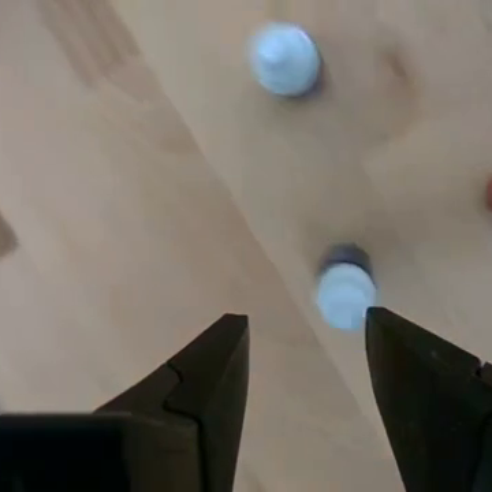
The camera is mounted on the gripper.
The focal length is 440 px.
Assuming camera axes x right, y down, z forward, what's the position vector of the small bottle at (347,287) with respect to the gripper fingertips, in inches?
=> (0.6, -0.2, 1.4)
